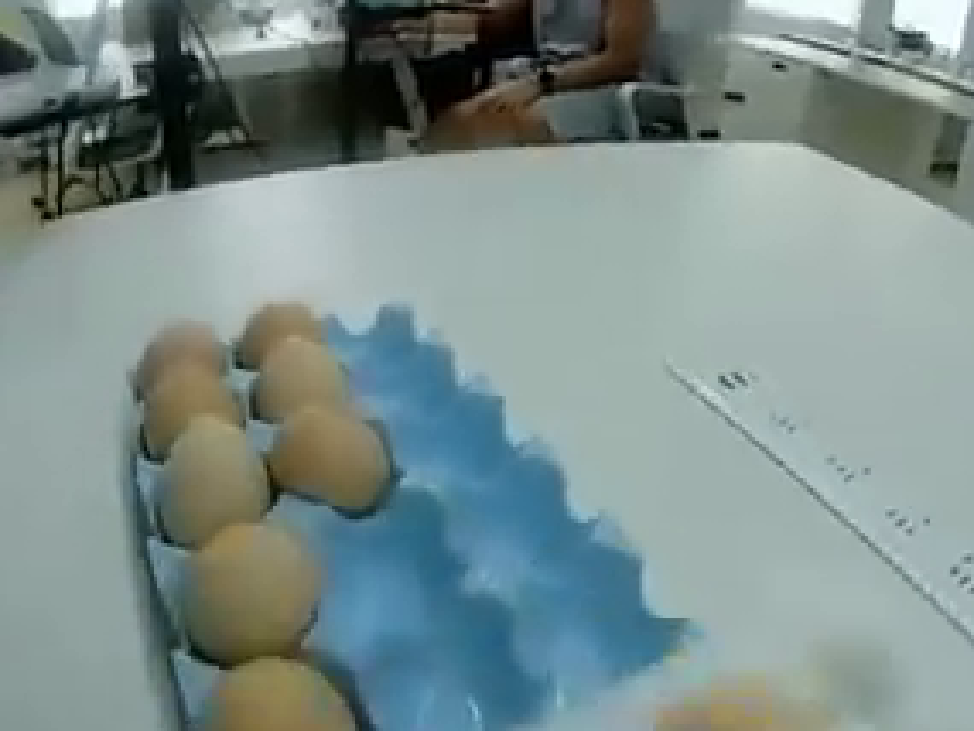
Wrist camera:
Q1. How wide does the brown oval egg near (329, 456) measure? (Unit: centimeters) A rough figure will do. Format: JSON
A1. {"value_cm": 4}

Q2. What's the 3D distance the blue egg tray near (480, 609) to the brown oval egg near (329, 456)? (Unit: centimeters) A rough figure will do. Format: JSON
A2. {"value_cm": 7}

